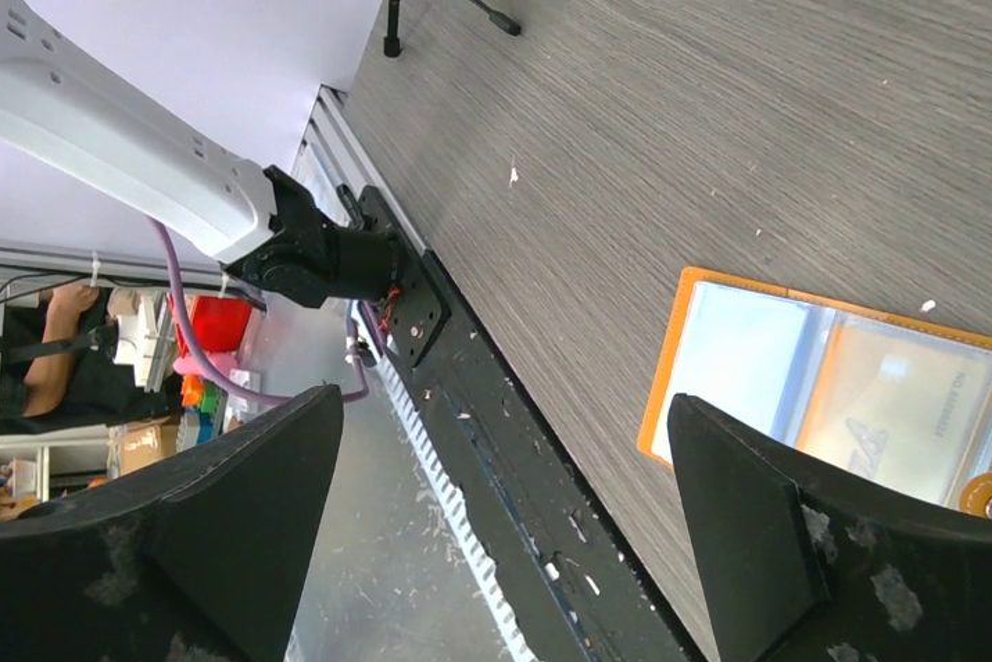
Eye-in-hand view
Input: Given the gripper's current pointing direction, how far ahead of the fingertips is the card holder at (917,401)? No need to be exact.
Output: 0.04 m
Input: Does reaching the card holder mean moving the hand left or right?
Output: right
